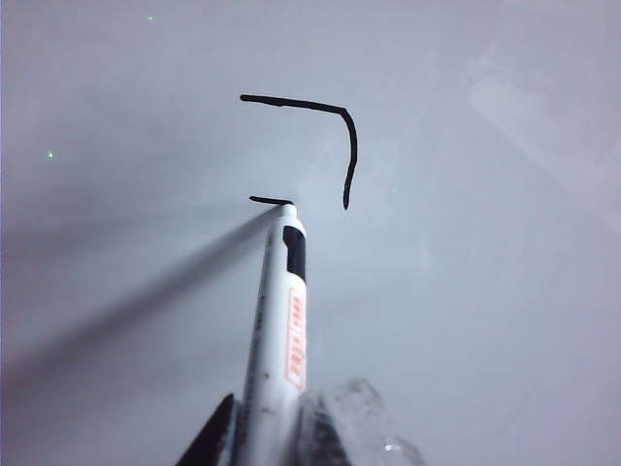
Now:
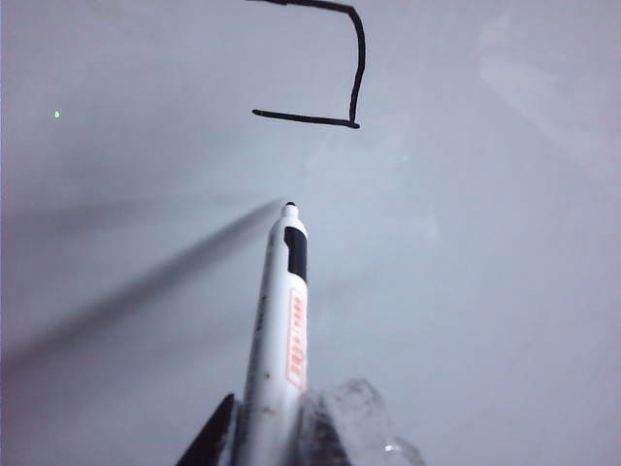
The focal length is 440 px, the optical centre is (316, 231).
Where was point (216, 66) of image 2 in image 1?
[213, 154]
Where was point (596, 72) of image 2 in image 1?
[578, 160]
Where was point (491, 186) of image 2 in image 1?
[481, 261]
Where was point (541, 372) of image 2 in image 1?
[535, 428]
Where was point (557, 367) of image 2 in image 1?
[550, 423]
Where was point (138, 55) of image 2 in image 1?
[135, 145]
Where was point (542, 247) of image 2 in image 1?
[532, 314]
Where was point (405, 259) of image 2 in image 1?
[399, 326]
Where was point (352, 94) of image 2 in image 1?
[345, 184]
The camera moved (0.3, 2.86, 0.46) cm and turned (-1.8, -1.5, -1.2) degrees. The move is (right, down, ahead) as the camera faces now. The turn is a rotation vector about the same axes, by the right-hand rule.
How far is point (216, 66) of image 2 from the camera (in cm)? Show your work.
Same point in image 1: (213, 154)
Lens distortion: small
With the camera's turn undone = (213, 154) rotated by (1.8, 1.5, 1.2) degrees = (226, 138)
Disparity in y = 138 − 66 = 72 px
Pixels from centre = 138 − 231 = -93 px
Depth = (focal length × move down − pixels from centre × move ahead) / disparity = (440 × 2.86 − (-93) × 0.46) / 72 = (1258.4 − (-42.78)) / 72 = 1301.18 / 72 = 18.1 cm
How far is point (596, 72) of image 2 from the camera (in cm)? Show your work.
Same point in image 1: (578, 160)
Lens distortion: small
With the camera's turn undone = (578, 160) rotated by (1.8, 1.5, 1.2) degrees = (597, 150)
Disparity in y = 150 − 72 = 78 px
Pixels from centre = 150 − 231 = -81 px
Depth = (focal length × move down − pixels from centre × move ahead) / disparity = (440 × 2.86 − (-81) × 0.46) / 78 = (1258.4 − (-37.26)) / 78 = 1295.66 / 78 = 16.6 cm
